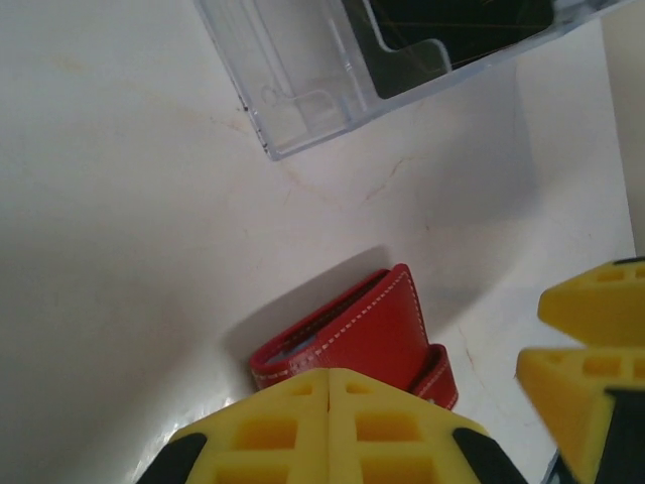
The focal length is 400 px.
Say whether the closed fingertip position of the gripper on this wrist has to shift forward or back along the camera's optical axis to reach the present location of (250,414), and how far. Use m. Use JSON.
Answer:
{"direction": "back", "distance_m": 0.024}

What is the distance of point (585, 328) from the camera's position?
0.172 meters

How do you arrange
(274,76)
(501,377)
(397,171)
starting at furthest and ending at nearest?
(501,377)
(397,171)
(274,76)

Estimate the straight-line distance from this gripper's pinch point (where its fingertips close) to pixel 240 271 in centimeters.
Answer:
4.6

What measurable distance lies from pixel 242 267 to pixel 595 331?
153mm

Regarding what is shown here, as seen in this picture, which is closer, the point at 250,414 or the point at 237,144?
the point at 250,414

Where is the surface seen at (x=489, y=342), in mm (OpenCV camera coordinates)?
(95, 57, 225)

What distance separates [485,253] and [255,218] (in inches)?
6.08

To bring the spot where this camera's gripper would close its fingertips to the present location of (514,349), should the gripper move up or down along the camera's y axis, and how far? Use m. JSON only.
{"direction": "down", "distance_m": 0.033}

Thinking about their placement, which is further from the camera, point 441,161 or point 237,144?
point 441,161

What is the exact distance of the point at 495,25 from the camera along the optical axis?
0.111 m

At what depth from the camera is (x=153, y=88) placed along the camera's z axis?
0.352 feet

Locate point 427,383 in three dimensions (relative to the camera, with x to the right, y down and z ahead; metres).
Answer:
(0.040, 0.054, 0.150)

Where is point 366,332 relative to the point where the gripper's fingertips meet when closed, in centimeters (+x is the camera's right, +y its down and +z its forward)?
(1.3, -0.5, 3.8)

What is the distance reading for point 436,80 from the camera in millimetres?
118

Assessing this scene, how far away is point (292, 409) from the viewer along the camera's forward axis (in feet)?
0.231

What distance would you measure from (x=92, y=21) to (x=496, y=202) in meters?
0.221

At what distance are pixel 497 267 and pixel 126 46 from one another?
217mm

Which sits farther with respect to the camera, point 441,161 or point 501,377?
point 501,377

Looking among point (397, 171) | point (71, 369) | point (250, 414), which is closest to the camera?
point (250, 414)

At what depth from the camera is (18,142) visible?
86 mm

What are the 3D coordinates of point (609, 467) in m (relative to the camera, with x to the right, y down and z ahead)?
(0.081, 0.064, 0.112)

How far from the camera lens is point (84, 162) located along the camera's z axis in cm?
9.5

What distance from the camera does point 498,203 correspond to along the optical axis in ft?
0.804

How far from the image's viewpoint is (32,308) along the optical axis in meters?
0.086

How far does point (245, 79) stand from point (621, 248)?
507 millimetres
